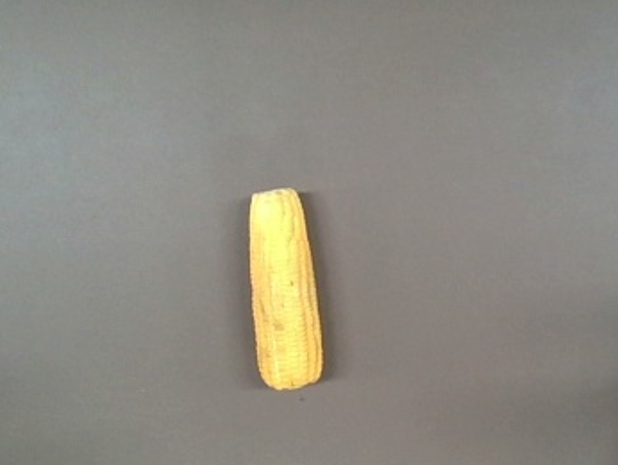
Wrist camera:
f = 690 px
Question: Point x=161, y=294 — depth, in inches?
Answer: 22.8

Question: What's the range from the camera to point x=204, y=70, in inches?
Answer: 22.3

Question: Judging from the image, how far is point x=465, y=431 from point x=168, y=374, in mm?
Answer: 255

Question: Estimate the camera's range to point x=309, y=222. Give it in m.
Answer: 0.568

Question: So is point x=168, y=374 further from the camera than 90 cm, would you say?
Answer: no

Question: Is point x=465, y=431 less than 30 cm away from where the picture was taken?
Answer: no

